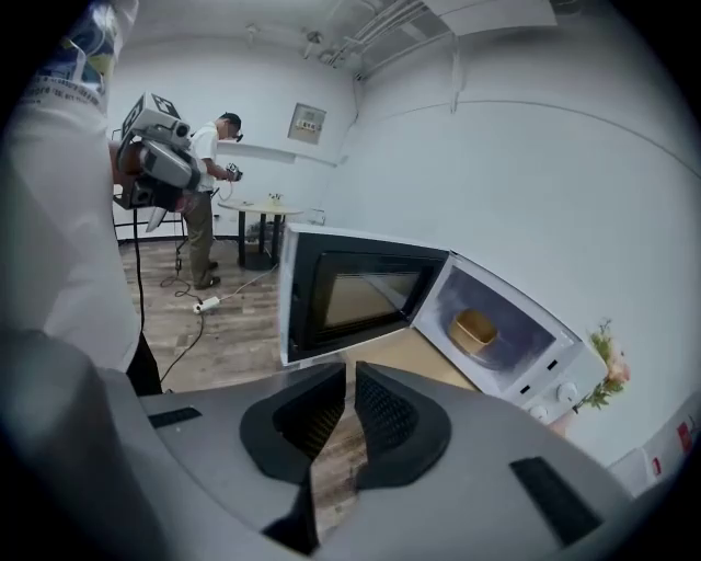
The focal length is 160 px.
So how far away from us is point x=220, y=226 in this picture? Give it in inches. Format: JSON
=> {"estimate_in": 82}
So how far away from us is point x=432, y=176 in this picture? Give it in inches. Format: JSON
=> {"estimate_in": 44}
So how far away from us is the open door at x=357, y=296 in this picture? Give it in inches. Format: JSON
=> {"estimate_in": 10}
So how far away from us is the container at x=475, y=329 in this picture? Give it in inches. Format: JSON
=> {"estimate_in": 17}
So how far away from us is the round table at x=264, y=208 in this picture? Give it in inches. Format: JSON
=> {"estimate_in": 57}
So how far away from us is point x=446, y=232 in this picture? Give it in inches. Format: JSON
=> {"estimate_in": 43}
